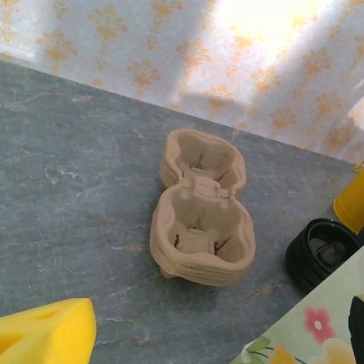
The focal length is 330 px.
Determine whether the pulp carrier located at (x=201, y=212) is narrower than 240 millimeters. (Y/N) Y
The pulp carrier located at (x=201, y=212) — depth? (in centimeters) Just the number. 37.3
